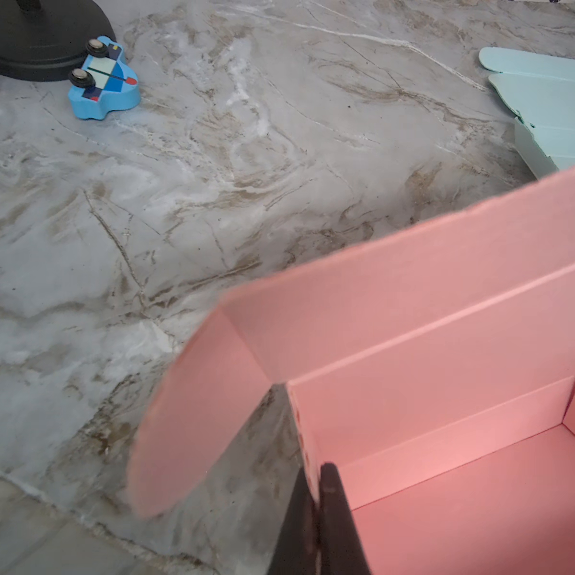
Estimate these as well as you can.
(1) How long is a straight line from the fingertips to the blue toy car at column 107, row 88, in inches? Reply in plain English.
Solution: The Euclidean distance from the gripper fingertips to the blue toy car at column 107, row 88 is 12.5 inches.
